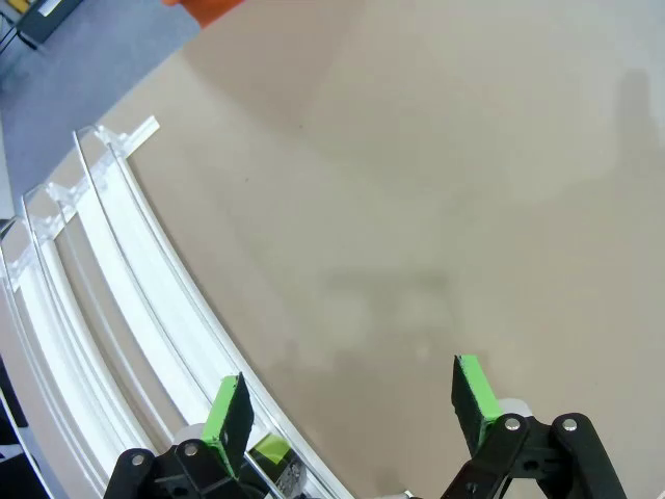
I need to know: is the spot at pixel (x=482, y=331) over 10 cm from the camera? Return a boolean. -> True
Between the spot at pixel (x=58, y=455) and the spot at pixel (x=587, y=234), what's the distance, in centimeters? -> 50.6 cm
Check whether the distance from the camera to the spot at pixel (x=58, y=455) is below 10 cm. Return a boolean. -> False
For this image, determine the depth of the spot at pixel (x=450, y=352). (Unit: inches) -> 9.2 in
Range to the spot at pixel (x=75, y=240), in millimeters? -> 284 mm
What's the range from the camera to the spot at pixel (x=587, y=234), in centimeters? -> 23.0 cm
